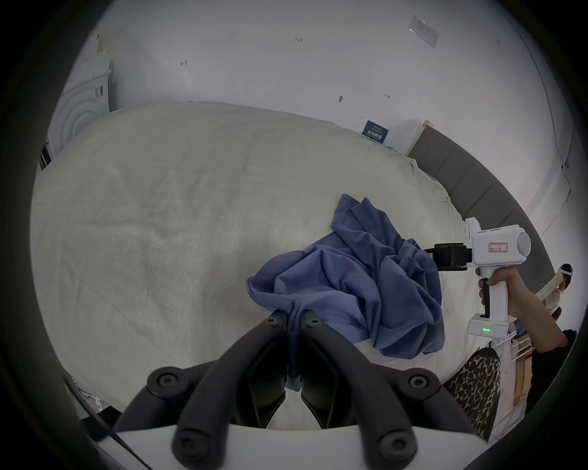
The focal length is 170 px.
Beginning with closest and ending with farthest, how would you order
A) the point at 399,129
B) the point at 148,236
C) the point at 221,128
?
the point at 148,236
the point at 221,128
the point at 399,129

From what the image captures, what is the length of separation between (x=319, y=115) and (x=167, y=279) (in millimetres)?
1113

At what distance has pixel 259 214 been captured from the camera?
0.274 m

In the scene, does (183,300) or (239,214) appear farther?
(239,214)

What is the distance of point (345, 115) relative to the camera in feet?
2.913

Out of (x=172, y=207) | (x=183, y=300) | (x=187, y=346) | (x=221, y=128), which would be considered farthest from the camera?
(x=221, y=128)

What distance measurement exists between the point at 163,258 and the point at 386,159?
2.875 ft

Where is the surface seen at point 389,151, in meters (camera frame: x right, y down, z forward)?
(0.571, -0.507, 0.863)

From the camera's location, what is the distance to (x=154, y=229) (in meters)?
0.201

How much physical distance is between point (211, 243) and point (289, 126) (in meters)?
0.600

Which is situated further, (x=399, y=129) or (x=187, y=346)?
(x=399, y=129)

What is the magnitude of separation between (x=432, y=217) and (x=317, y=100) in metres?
0.884

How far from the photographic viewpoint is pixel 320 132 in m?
0.662

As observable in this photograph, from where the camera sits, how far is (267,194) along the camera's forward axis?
30.8 cm

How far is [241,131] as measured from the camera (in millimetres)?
455

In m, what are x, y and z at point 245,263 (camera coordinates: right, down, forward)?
(-0.063, 0.036, 0.218)

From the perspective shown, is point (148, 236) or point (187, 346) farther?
point (148, 236)

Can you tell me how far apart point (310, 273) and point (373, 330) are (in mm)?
109

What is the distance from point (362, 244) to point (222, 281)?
209 mm

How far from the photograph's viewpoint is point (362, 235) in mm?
266

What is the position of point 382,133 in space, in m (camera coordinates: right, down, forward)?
(0.604, -0.700, 0.960)

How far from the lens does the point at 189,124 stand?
1.398ft

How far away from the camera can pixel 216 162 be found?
32.7 centimetres
